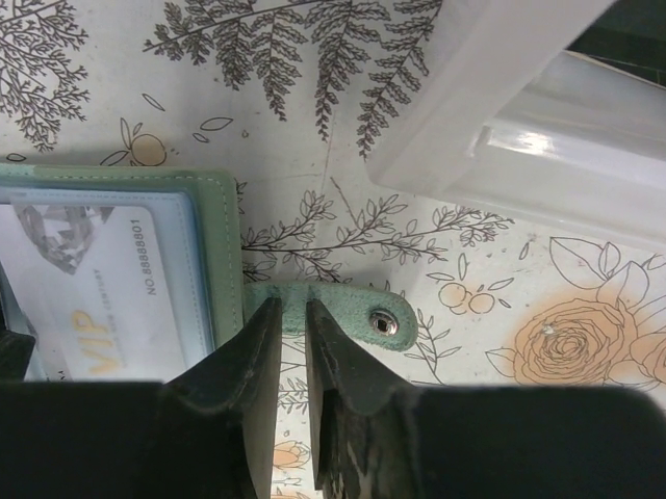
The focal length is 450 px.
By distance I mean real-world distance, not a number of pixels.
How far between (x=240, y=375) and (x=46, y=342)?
10.2cm

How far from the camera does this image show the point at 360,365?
0.09 meters

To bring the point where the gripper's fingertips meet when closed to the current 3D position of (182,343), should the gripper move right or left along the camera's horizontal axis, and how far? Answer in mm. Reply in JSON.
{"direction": "left", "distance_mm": 36}

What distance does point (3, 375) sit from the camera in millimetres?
127

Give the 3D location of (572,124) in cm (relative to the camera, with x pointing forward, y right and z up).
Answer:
(12.6, 6.4, 3.4)

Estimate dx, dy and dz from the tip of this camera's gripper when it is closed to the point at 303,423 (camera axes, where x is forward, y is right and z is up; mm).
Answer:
(29, 2, -49)

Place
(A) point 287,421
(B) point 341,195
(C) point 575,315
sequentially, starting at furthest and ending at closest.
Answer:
(A) point 287,421 > (C) point 575,315 > (B) point 341,195

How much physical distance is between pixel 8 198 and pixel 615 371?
20.8 centimetres

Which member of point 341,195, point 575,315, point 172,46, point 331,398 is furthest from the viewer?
point 575,315

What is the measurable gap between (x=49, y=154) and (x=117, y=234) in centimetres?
3.2

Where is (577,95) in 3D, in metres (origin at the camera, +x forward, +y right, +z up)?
(0.122, 0.063, 0.040)

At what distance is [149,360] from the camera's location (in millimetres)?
148

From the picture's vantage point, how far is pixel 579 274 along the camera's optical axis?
14.9 cm

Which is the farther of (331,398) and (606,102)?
(606,102)

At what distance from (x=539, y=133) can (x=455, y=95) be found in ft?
0.23

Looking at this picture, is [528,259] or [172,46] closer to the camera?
[172,46]

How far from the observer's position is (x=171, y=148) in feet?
0.41

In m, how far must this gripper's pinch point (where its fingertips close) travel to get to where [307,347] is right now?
0.01

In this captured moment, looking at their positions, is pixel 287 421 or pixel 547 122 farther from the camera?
pixel 287 421

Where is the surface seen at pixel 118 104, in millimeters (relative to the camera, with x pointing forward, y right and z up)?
(120, -60, 40)

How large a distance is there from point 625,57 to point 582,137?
2.1cm

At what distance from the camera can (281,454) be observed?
0.18 meters

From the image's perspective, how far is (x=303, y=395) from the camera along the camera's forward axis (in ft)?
0.56

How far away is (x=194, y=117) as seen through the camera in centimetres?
12.2

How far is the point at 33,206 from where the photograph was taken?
4.80 inches

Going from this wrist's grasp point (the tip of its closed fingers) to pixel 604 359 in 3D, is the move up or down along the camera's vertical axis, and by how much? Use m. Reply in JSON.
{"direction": "down", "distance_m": 0.019}

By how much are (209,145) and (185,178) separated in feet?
0.04
